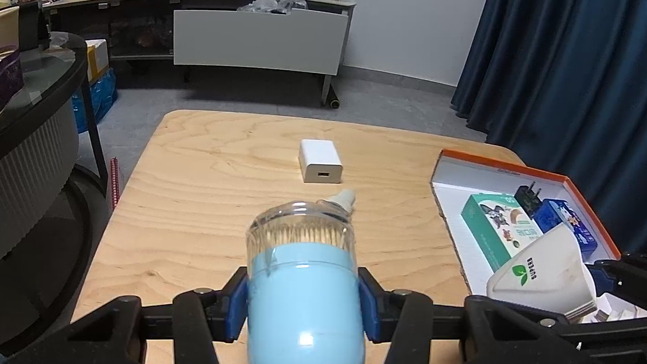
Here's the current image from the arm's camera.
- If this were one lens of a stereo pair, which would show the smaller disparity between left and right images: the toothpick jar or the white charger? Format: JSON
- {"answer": "the white charger"}
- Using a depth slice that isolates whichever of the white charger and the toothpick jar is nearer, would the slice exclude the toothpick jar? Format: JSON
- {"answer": "no"}
